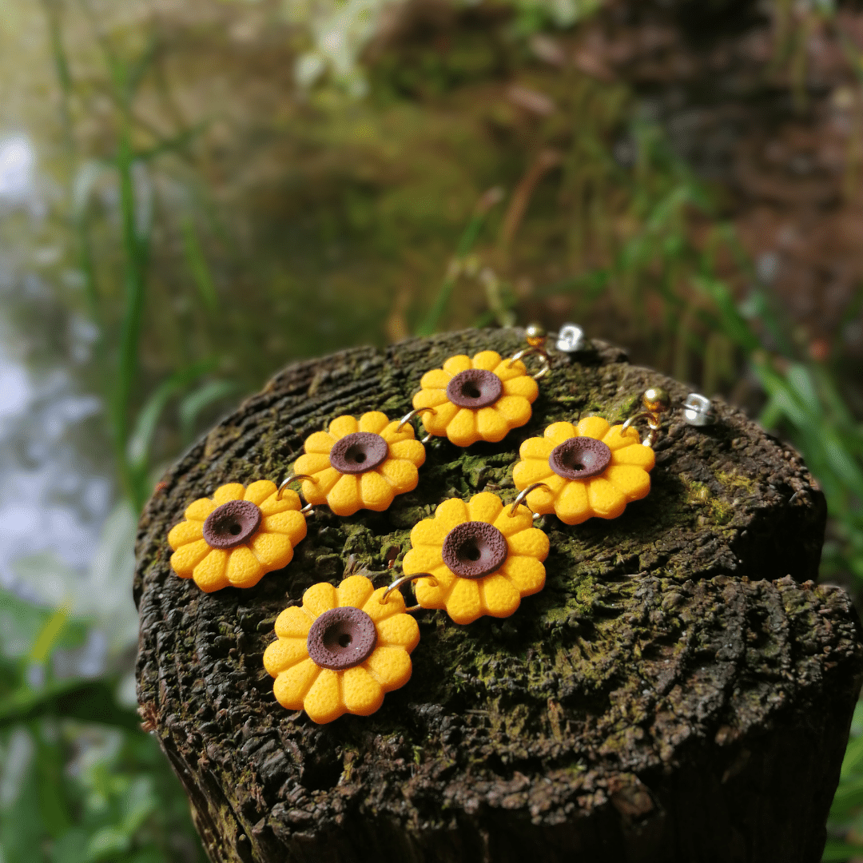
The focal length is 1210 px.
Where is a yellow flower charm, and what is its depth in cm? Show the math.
Position in the image: (342, 650)
Edge pixels: (274, 694), (403, 608)
Apparent span = √((403 - 274)² + (694 - 608)²) = 155 px
Actual span ≈ 1.7 cm
Depth = focal length × actual span / apparent span = 1210 × 1.7 / 155 = 13.3 cm
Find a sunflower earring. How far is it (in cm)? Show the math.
Position in the image: (236, 535)
Edge pixels: (171, 564), (309, 507)
Apparent span = √((309 - 171)² + (564 - 507)²) = 149 px
Actual span ≈ 1.8 cm
Depth = focal length × actual span / apparent span = 1210 × 1.8 / 149 = 14.6 cm
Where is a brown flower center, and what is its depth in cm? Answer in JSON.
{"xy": [342, 638], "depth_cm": 13.7}
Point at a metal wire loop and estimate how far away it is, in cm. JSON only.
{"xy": [405, 582], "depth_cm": 14.0}
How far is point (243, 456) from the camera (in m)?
0.161
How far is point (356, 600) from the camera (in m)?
0.139
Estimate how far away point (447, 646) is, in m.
0.136
